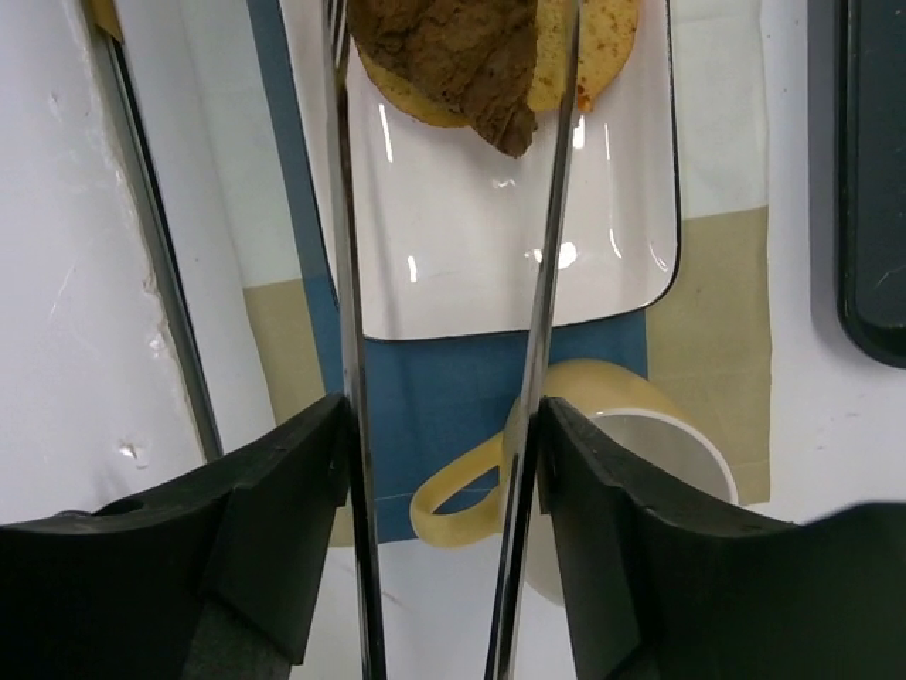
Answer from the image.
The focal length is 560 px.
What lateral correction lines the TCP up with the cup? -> Right: 2.3 inches
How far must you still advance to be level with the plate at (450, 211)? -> 4.8 inches
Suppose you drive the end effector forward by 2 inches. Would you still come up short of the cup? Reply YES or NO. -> NO
